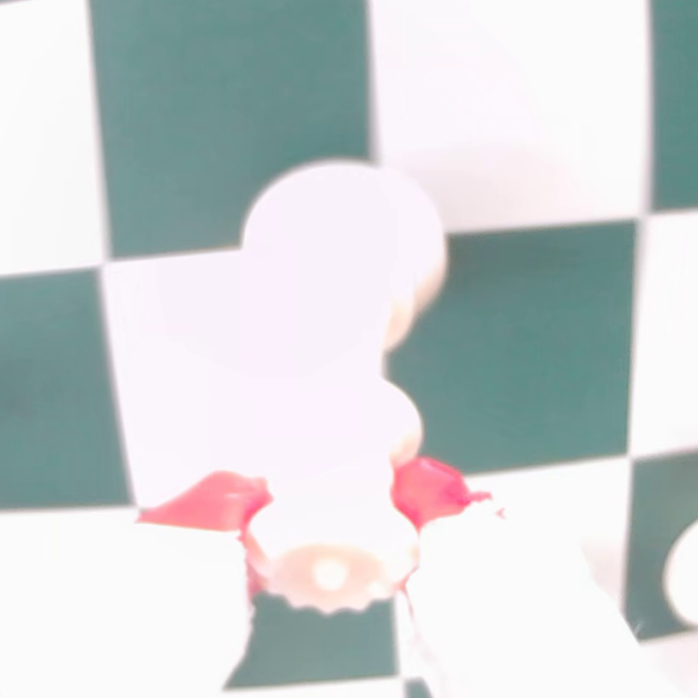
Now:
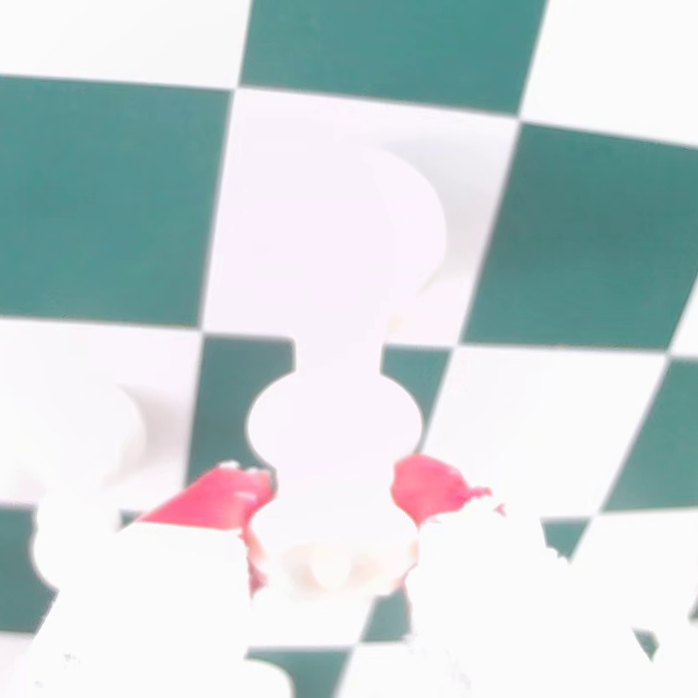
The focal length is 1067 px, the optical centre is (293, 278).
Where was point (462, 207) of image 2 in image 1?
[49, 104]
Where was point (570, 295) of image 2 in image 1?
[208, 181]
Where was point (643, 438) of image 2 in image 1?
[401, 367]
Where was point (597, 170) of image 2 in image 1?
[175, 29]
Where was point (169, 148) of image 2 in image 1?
out of view
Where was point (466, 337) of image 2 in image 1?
[112, 255]
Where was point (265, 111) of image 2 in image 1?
out of view
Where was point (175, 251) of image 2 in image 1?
out of view
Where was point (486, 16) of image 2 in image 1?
out of view
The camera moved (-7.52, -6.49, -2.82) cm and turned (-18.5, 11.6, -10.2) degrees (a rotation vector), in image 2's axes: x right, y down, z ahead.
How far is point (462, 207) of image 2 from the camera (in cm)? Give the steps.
In image 1: (49, 104)
Lens distortion: too large to triangulate
Depth: about 14.6 cm
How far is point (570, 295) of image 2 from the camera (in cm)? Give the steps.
In image 1: (208, 181)
Lens distortion: too large to triangulate
Depth: about 15.7 cm
